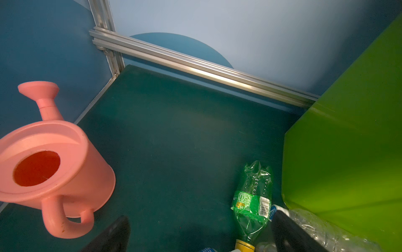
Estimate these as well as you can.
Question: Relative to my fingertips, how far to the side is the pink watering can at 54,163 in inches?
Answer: Left 6.9 inches

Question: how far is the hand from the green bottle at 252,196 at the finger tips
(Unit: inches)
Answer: 8.0 inches

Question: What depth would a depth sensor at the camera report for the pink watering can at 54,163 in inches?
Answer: 6.9 inches

